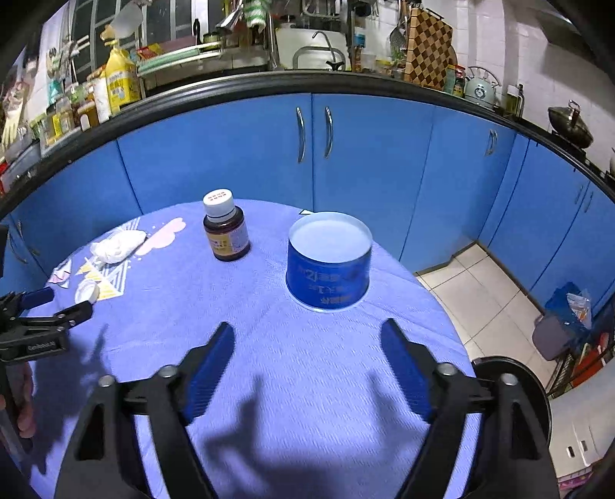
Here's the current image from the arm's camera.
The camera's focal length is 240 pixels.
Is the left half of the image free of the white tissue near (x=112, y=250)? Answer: no
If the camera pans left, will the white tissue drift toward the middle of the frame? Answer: yes
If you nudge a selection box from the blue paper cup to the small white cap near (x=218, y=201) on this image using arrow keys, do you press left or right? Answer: left
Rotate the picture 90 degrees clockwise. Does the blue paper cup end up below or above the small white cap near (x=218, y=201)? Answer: below
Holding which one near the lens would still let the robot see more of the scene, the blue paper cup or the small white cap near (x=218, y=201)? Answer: the small white cap
